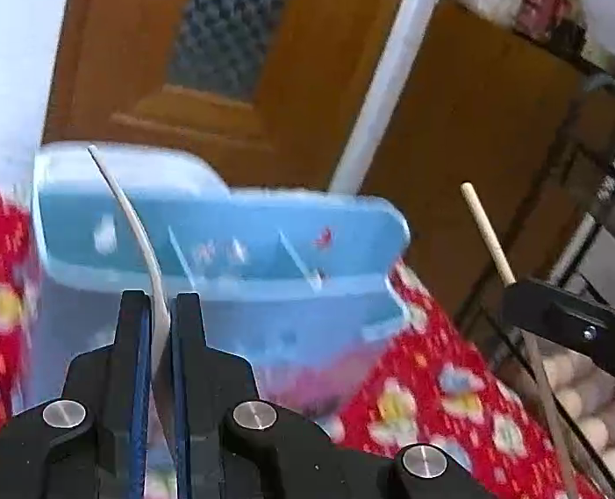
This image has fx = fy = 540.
distance from camera to the point at 400,51? Round it. Write numbers in words.
Five feet
In terms of distance from the camera, by what margin does the point at 163,121 exceed the point at 554,226? Round it. Write numbers in words.
Two feet
How much is the distance from the point at 364,127 to the point at 163,121? Round it. Write numbers in words.
Two feet
Please determine whether the point at 325,3 is closer to the camera than the point at 498,188.
No
Depth to the point at 364,127, please. Round it. Write numbers in words.
Five feet
